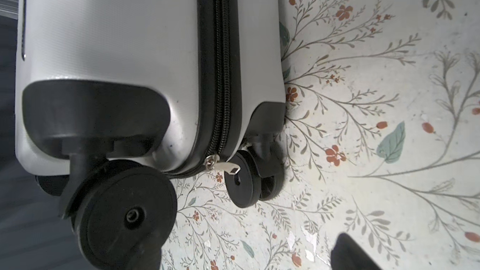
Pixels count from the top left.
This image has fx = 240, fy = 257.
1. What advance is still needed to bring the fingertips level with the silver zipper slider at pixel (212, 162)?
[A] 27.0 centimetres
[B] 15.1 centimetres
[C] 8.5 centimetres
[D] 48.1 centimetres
C
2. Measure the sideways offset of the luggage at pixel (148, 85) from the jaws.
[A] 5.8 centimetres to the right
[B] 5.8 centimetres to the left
B
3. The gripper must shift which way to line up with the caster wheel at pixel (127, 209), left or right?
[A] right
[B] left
B
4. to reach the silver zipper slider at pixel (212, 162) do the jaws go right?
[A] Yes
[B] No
B
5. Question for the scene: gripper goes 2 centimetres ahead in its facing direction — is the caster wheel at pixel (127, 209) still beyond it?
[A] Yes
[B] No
A
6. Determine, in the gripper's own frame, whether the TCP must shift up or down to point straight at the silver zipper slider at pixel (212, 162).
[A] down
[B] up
A
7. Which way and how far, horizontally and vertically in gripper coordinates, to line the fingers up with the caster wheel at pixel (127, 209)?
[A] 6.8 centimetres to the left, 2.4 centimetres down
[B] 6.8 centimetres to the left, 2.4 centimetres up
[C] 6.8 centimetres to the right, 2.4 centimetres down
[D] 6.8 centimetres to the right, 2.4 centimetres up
A
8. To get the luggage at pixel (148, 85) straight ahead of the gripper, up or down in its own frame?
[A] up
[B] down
A
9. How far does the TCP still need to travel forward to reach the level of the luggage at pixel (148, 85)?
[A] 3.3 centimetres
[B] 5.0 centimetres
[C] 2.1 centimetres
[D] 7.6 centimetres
D
